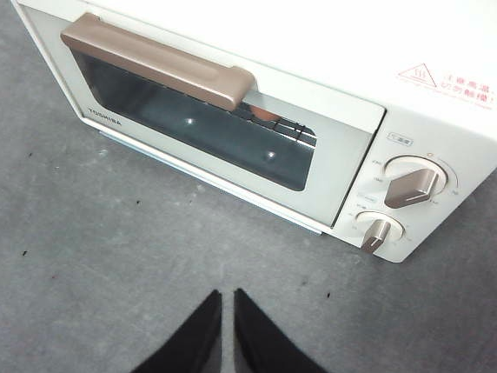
[INFO] spatial distance the handle at pixel (158, 63) to the oven at pixel (307, 52): 9 cm.
